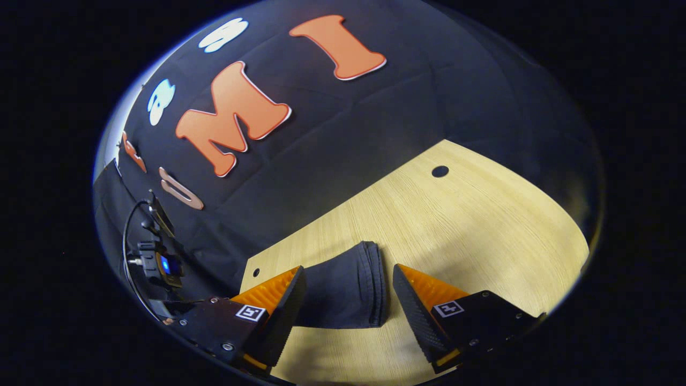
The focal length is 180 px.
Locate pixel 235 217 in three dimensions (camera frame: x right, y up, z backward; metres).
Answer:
(-0.447, -0.092, -0.593)

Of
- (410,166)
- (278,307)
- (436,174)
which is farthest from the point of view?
(410,166)

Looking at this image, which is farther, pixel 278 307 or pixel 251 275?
pixel 251 275

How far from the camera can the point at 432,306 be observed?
72 millimetres

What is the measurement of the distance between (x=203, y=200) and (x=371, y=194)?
25.76 inches

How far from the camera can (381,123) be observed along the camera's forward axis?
0.438m

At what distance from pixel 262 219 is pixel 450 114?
829 millimetres

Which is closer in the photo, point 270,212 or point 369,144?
point 369,144

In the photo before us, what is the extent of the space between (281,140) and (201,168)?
0.317 m

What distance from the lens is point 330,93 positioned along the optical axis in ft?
1.170

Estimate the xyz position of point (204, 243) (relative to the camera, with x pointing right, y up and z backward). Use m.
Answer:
(-0.761, -0.280, -0.661)

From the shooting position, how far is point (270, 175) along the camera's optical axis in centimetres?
49.1

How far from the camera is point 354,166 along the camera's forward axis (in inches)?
20.57

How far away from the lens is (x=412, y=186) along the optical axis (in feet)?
1.545

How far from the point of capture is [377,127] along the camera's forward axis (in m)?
0.444

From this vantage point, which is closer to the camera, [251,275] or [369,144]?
[369,144]

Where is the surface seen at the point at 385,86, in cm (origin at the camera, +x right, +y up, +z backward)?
(10.9, 34.0, -35.9)

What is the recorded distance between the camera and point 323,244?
508 millimetres

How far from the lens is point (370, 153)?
1.635ft

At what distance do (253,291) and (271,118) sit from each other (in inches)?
17.23

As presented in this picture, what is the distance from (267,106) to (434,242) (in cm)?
53.5

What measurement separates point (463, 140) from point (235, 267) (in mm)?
1384

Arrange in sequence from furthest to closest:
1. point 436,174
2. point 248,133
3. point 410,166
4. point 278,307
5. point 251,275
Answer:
1. point 251,275
2. point 410,166
3. point 436,174
4. point 248,133
5. point 278,307
